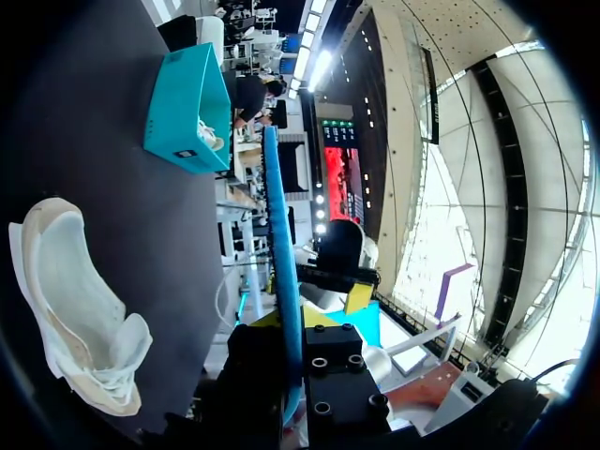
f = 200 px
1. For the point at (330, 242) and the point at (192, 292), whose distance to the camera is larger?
The point at (192, 292)
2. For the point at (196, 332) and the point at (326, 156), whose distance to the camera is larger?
The point at (326, 156)
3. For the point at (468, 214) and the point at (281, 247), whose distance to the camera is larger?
The point at (468, 214)
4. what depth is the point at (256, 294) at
236.1 centimetres
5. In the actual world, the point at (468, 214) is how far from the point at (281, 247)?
514.3 centimetres
